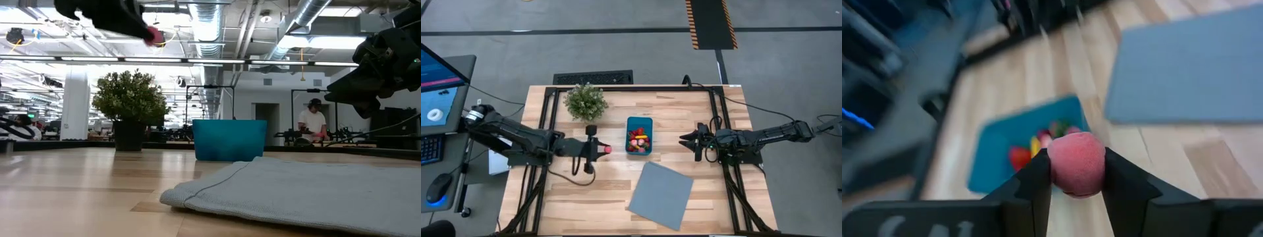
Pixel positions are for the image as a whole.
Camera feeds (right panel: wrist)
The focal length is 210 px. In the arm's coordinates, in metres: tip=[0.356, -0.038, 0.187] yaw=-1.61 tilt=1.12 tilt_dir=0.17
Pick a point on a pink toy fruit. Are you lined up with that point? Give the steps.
Pink toy fruit: at (1077, 164)
Where the gripper would land if it went straight down: (1074, 157)
Offset right in the picture ≈ 0.006 m
Offset up in the picture ≈ -0.013 m
Picture right, in the arm's axes = (cos(yaw), sin(yaw)) = (cos(-1.61), sin(-1.61)) = (-0.039, -0.999)
Picture up, in the arm's axes = (-sin(yaw), cos(yaw)) = (0.999, -0.039)
Move = offset right × picture right + offset up × picture up = 0.006 × (-0.039, -0.999) + (-0.013) × (0.999, -0.039) = (-0.013, -0.005) m
New position = tip + move = (0.356, -0.038) + (-0.013, -0.005) = (0.343, -0.043) m
Distance to move = √((-0.013)² + (-0.005)²) = 0.014 m
Lined up (within 0.02 m)? 0.014 < 0.02, so yes
